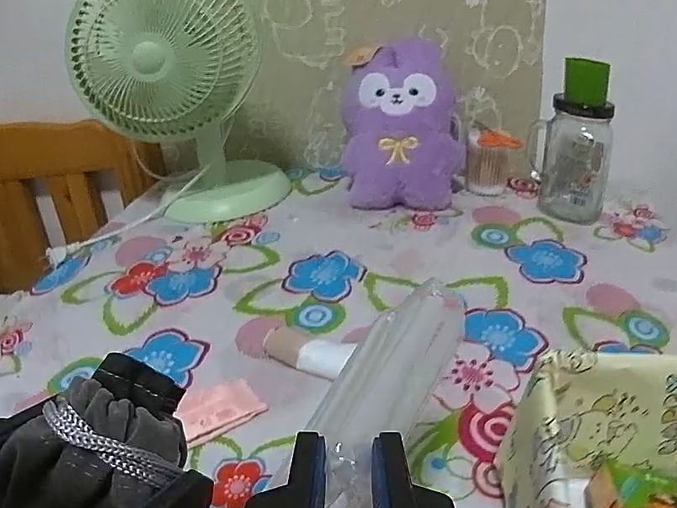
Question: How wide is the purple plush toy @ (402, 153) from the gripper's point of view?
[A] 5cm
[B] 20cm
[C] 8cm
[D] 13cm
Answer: [D] 13cm

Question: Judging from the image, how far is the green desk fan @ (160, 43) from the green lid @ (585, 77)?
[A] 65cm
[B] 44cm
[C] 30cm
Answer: [B] 44cm

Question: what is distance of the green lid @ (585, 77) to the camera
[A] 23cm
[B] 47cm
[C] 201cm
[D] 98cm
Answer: [B] 47cm

